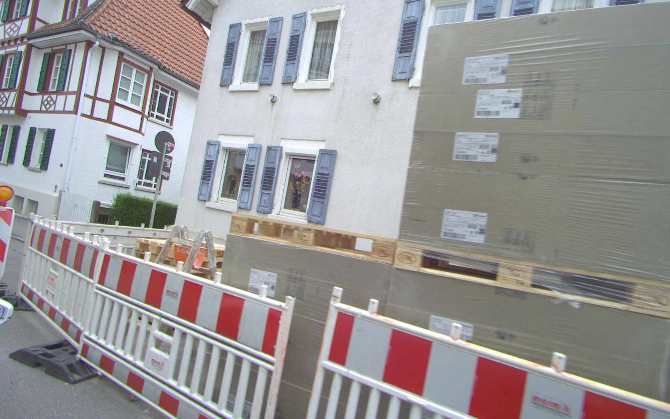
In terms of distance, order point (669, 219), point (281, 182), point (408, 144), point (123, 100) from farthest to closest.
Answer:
point (123, 100), point (281, 182), point (408, 144), point (669, 219)

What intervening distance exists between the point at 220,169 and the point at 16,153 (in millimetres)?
12265

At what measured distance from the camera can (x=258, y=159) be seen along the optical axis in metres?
8.19

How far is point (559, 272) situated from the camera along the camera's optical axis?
163 centimetres

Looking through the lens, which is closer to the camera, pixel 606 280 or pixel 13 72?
pixel 606 280

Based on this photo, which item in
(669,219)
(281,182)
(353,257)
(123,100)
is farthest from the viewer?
(123,100)

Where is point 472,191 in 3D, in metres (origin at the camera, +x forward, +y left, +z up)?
(1.77, -0.70, 0.13)

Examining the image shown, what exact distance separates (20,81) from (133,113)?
4.98 metres

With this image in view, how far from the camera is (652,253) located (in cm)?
148

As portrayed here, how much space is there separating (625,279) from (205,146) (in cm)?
924

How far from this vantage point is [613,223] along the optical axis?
5.09 ft

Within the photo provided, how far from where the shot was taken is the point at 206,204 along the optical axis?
8923mm

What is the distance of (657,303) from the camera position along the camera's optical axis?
145 centimetres

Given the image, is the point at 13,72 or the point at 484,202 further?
the point at 13,72

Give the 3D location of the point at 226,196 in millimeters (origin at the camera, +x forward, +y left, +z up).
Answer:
(9205, 2948, 581)

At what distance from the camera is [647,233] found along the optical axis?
58.6 inches

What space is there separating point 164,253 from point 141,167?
1278 cm

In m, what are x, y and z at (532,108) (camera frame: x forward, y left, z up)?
(1.70, -0.97, 0.52)

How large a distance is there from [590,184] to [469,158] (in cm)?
55

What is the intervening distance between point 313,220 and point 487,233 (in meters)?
5.69

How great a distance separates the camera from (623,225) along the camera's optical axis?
1.53 metres

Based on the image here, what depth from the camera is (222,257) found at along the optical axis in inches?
208
